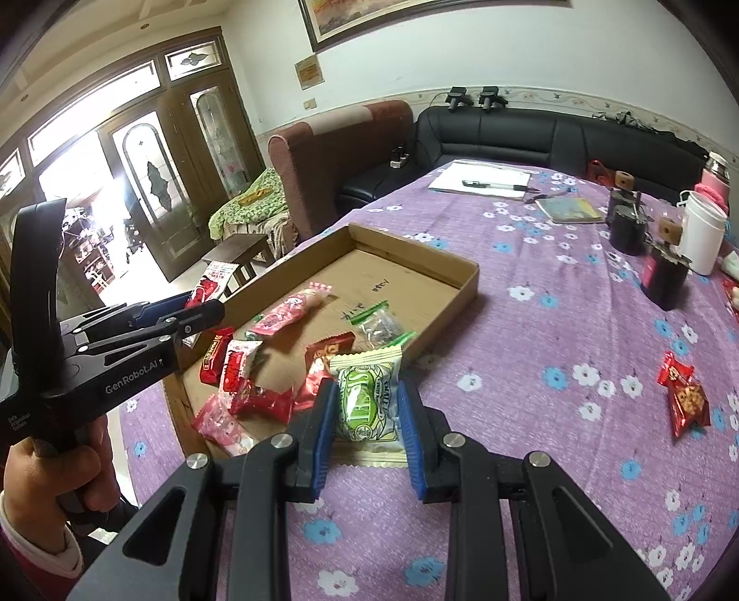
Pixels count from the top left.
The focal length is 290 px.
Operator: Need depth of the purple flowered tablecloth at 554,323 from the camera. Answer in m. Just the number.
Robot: 0.228
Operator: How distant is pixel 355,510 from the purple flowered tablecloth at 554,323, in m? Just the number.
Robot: 0.232
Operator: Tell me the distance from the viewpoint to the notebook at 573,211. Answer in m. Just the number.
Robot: 0.357
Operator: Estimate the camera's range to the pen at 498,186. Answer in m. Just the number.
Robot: 0.471
